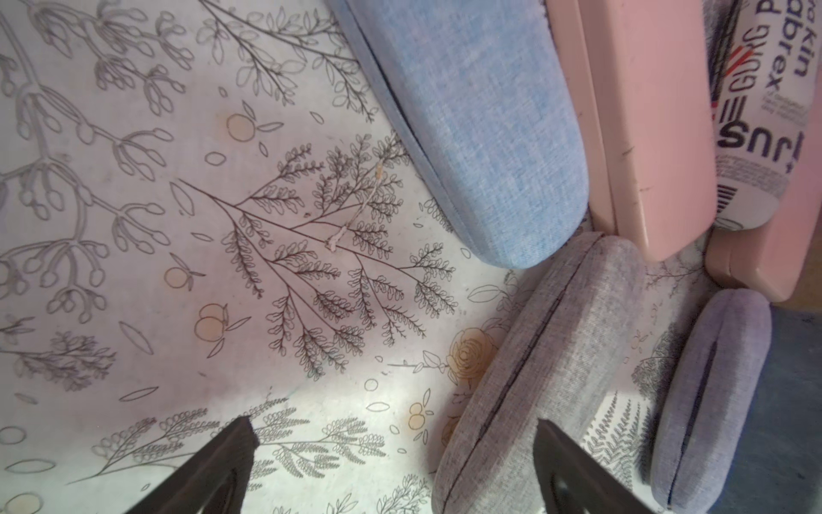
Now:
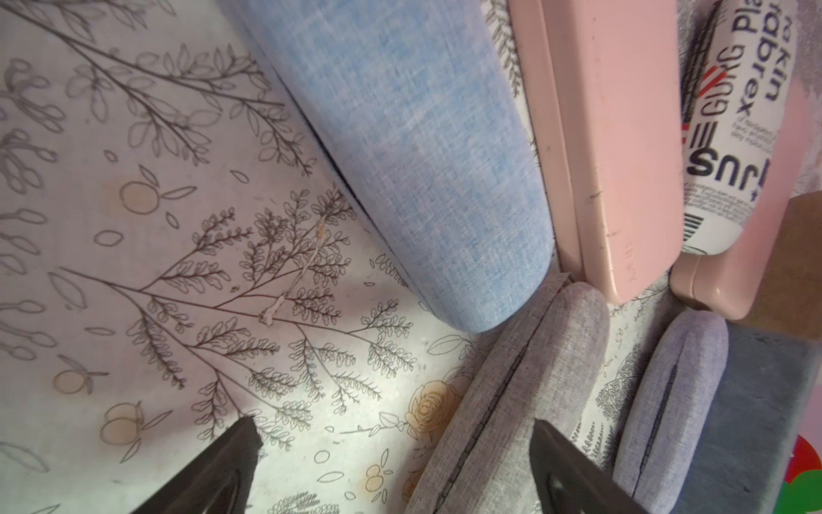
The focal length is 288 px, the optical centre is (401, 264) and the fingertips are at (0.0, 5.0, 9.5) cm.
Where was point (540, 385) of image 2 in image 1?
[580, 321]
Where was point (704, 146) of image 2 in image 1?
[733, 119]
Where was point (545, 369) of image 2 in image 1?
[584, 307]
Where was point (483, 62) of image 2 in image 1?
[529, 11]
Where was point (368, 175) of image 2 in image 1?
[431, 103]
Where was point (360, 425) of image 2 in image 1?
[406, 360]
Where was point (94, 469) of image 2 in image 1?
[187, 360]
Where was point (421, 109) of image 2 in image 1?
[476, 49]
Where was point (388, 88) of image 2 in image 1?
[451, 30]
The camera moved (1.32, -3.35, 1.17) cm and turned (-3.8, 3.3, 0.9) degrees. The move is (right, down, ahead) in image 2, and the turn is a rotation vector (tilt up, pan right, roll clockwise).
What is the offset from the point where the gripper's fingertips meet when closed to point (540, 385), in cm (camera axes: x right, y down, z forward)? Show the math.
Match in image 1: (580, 321)
Lens distortion: small
With the camera's turn undone = (580, 321) rotated by (3.8, -3.3, -0.9) degrees = (557, 297)
Shift in y = 297 - 385 = -88 px
Pixels from centre = 297 - 264 = 33 px
Depth = (focal length * move down - pixels from centre * move ahead) / shift = (288 * (-3.35) - 33 * 1.17) / (-88) = (-964.8 - 38.61) / (-88) = -1003.41 / (-88) = 11.4 cm
Right of the camera: about 5.5 cm
Down from the camera: about 4.5 cm
From the fingertips = (right, down, depth) - fingertips = (5.5, 4.5, 11.4) - (0.0, 5.0, 9.5) = (5.5, -0.5, 1.9) cm
Is that point where the fingertips would close? no
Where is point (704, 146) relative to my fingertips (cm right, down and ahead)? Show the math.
Match in image 1: (733, 119)
Lens distortion: small
With the camera's turn undone = (733, 119) rotated by (3.8, -3.3, -0.9) degrees = (705, 99)
Shift in y = 99 - 146 = -47 px
Pixels from centre = 99 - 264 = -165 px
Depth = (focal length * move down - pixels from centre * move ahead) / shift = (288 * (-3.35) - (-165) * 1.17) / (-47) = (-964.8 - (-193.05)) / (-47) = -771.75 / (-47) = 16.4 cm
Right of the camera: about 17.3 cm
Down from the camera: about -6.4 cm
From the fingertips = (right, down, depth) - fingertips = (17.3, -6.4, 16.4) - (0.0, 5.0, 9.5) = (17.3, -11.4, 6.9) cm
Is that point where the fingertips would close? no
